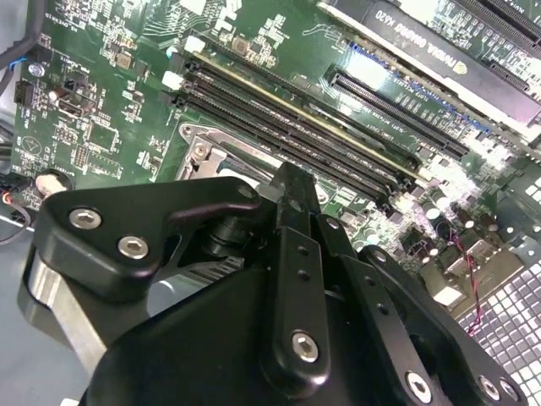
[request] distance the point at (145,177) and the point at (170,323)
a: 12 cm
b: 17 cm
c: 8 cm
[reply] b: 17 cm
[request] checking depth order, the point at (145,177) or the point at (162,55) nearer the camera?
a: the point at (162,55)
b: the point at (145,177)
[reply] a: the point at (162,55)
[request] Is the point at (16,31) or the point at (170,323) the nearer one?
a: the point at (170,323)
b: the point at (16,31)
[reply] a: the point at (170,323)
[request] Can you tell how far the point at (13,201) is from the camera?
a: 22 cm
b: 46 cm
[reply] a: 22 cm
[request] Which is closest to the camera between the point at (308,256) and the point at (118,348)?
a: the point at (308,256)
b: the point at (118,348)
[reply] b: the point at (118,348)
[request] The point at (13,201) to the point at (162,55), how far?
a: 24 cm
b: 40 cm
c: 14 cm
d: 66 cm
[reply] c: 14 cm
